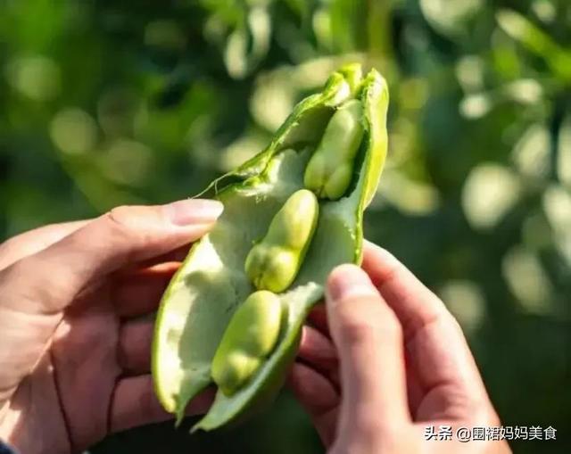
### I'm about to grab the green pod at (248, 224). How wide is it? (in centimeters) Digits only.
3.3

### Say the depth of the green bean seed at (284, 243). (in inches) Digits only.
16.1

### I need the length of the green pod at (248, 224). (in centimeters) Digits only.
10.7

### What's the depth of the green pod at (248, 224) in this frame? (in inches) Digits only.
16.9

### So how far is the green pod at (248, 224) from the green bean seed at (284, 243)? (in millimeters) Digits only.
23

